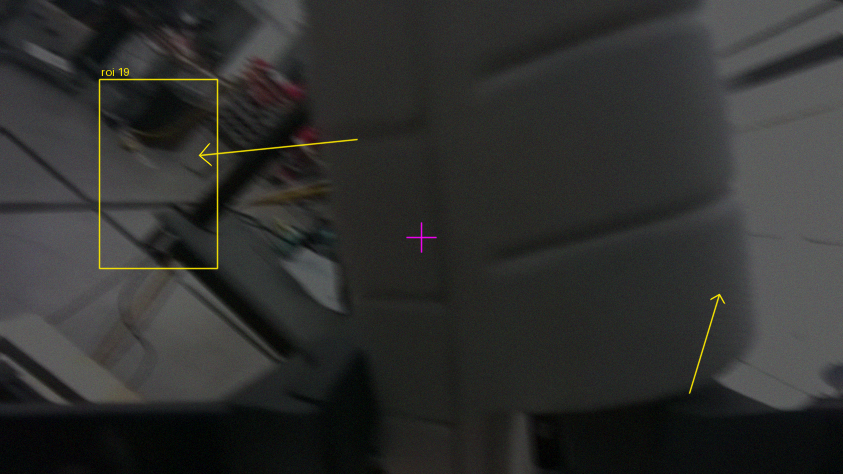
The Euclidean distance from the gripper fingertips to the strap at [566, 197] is 5.3 cm.
